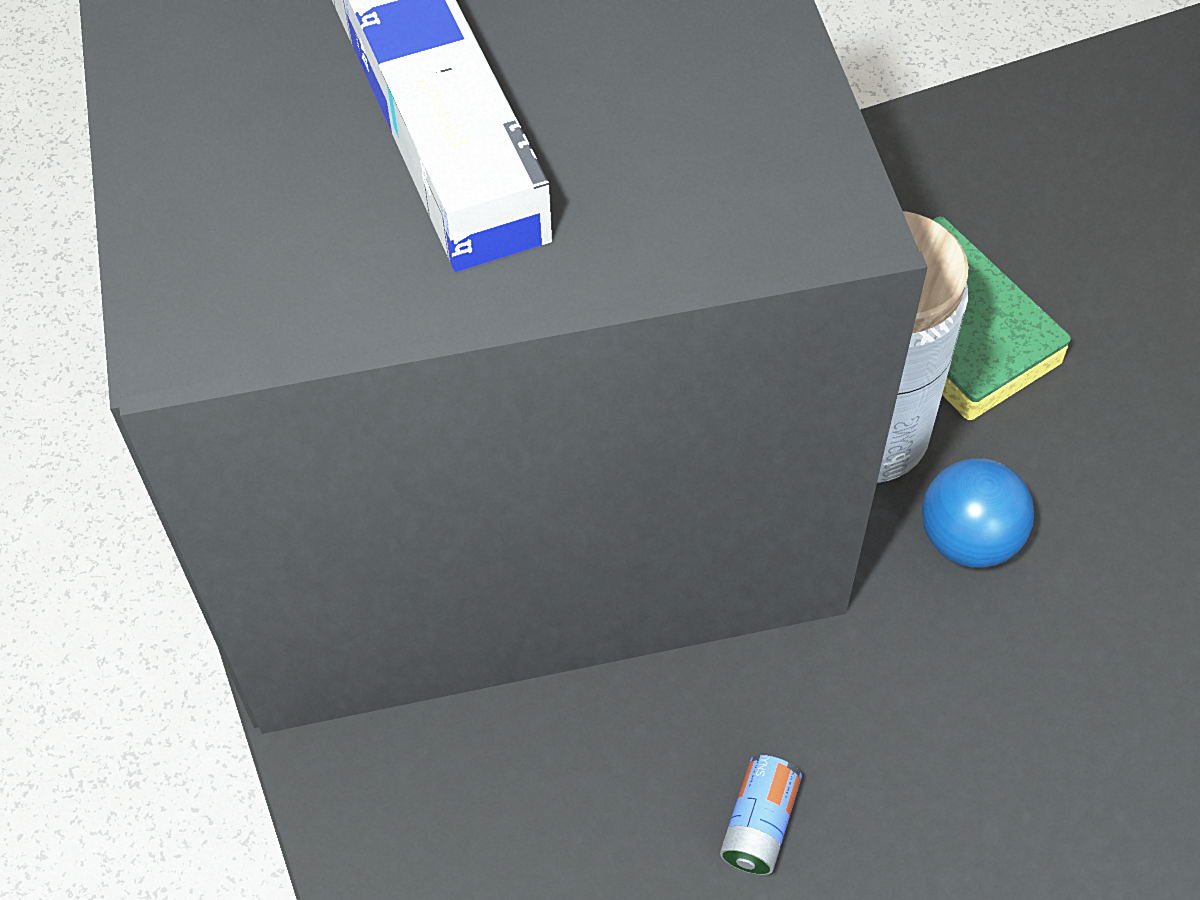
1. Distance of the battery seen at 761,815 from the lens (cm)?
approximately 79.4 centimetres
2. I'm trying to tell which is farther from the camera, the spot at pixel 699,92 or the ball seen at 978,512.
the ball seen at 978,512
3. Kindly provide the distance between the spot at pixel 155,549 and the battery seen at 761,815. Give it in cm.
approximately 94.9 centimetres
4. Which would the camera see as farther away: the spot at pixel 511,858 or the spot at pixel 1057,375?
the spot at pixel 1057,375
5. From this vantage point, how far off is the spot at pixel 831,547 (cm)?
approximately 81.5 centimetres
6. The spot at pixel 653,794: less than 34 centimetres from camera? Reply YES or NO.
NO
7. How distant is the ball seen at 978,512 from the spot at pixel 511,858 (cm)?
approximately 28.7 centimetres
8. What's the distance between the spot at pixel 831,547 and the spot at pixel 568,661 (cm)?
approximately 14.6 centimetres
